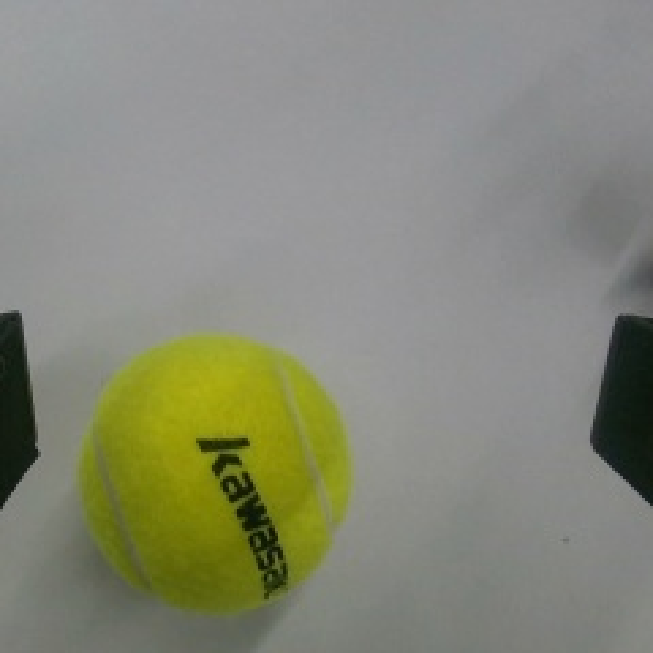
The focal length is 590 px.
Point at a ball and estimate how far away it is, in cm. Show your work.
Pixel: (213, 477)
Edge pixels: (163, 598), (269, 347)
Apparent size = sqrt((269 - 163)^2 + (598 - 347)^2) = 272 px
Real size: about 5.8 cm
Distance = focal length * real size / apparent size = 590 * 5.8 / 272 = 12.6 cm
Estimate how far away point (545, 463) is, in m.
0.21
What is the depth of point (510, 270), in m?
0.25
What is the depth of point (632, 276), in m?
0.26
